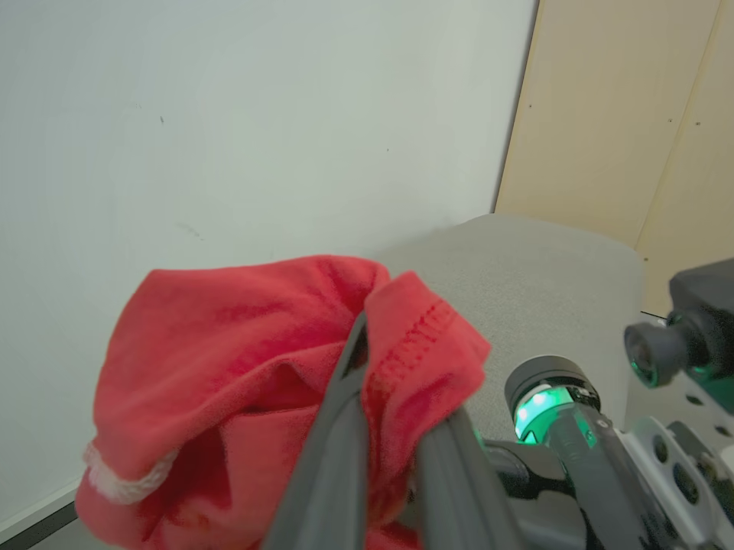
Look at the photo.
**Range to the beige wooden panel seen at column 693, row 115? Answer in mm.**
about 1192 mm

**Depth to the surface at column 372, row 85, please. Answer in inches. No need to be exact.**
about 34 in

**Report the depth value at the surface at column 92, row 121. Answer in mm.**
about 475 mm

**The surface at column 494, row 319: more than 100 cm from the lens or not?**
no

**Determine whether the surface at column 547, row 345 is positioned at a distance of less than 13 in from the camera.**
no

